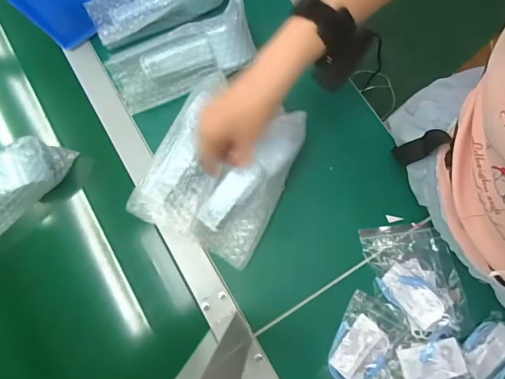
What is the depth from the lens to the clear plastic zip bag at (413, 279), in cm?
46.5
